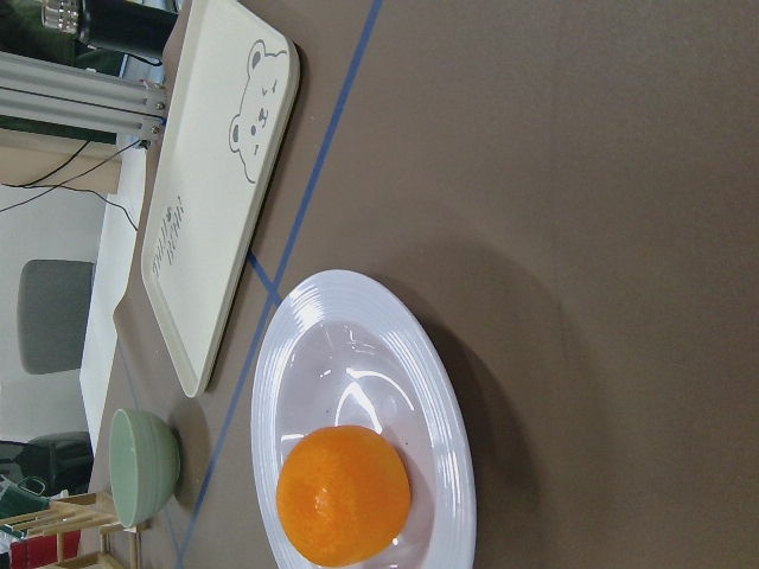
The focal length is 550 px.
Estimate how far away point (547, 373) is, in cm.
24.5
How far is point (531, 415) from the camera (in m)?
0.25
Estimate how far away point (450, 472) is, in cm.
24.6
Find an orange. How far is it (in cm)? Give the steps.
Location: (344, 492)
Endpoints: (279, 515), (406, 473)
Size in pixels = sqrt((406 - 279)**2 + (515 - 473)**2) = 134 px
Real size ~ 7.0 cm
Depth = focal length * real size / size in pixels = 550 * 7.0 / 134 = 28.7 cm
